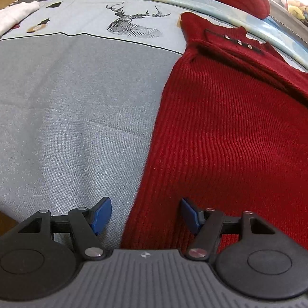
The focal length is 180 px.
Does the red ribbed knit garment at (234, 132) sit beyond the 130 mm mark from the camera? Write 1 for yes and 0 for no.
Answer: 1
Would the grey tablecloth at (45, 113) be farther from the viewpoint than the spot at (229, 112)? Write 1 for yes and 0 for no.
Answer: 0
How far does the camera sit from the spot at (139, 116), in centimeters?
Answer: 21.9 cm
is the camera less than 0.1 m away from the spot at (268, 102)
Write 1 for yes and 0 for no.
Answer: 0
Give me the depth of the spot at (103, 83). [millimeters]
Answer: 236 mm
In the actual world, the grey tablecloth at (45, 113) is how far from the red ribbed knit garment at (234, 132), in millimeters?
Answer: 254 mm
